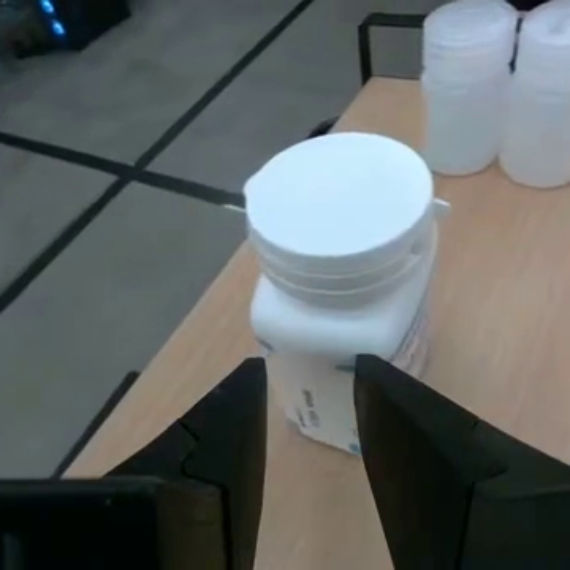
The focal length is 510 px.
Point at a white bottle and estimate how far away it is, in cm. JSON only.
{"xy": [342, 208], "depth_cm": 10.3}
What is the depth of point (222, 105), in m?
2.05
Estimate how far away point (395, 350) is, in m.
0.11
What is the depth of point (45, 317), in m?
1.50
